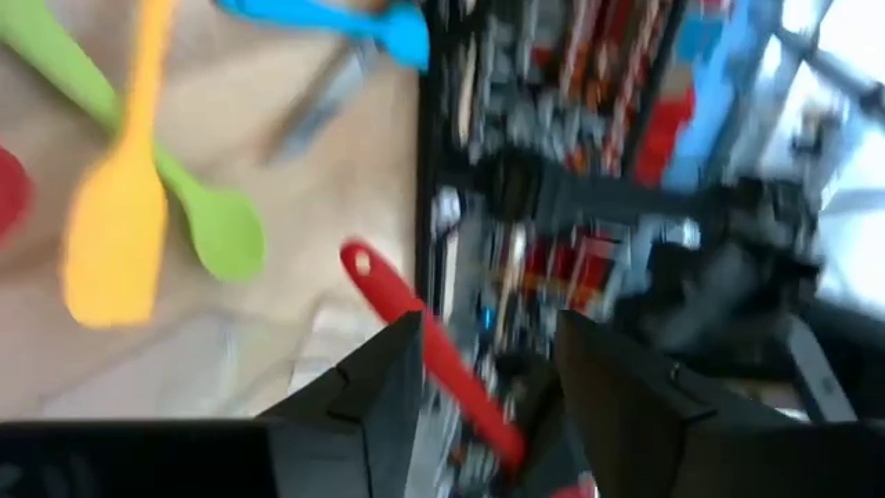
The gripper lines up with the green spoon near (223,215) by moving to the left.
With respect to the orange spatula near (118,209), the fingertips show up on the right side of the frame.
